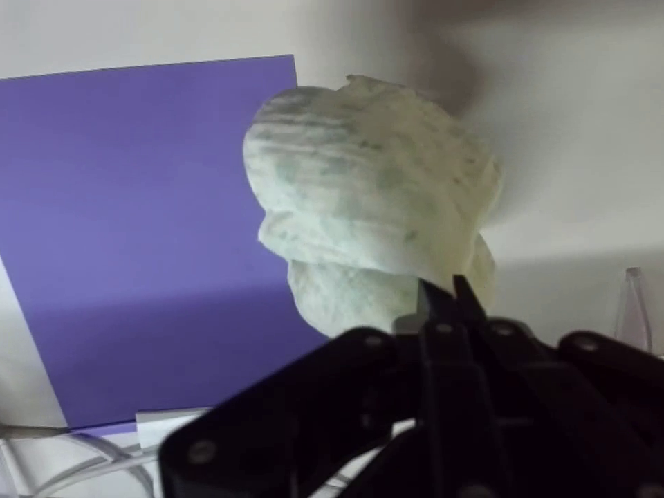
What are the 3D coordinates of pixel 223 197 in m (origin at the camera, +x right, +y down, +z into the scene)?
(-0.089, -0.043, 0.424)

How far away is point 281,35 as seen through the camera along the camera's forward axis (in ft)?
1.242

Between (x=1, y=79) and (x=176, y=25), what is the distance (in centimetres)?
13.5

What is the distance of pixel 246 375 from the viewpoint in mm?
492

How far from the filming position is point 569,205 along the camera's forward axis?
44.1 centimetres

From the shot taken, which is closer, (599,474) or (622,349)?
(599,474)

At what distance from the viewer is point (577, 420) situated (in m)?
0.086

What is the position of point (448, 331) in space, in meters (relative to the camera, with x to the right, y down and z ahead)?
(0.029, 0.021, 0.125)

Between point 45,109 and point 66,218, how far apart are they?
0.087 meters

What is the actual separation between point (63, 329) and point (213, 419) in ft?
1.409

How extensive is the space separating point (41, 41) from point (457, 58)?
11.99 inches

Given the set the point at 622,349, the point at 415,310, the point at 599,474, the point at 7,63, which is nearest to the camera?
the point at 599,474

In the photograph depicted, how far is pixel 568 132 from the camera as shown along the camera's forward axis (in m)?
0.417

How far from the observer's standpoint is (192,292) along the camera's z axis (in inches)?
17.93

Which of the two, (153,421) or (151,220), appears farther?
(153,421)

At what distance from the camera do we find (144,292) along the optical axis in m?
0.453

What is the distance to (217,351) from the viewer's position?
0.479 metres

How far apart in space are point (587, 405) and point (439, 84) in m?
0.347

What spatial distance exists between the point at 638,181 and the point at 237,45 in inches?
14.00

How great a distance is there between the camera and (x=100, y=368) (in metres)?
0.479

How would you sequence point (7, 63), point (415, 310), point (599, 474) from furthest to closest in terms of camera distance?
point (7, 63) > point (415, 310) > point (599, 474)

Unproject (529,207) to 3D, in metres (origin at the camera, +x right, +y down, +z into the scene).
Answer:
(0.174, -0.036, 0.441)

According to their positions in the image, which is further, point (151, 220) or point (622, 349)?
point (151, 220)
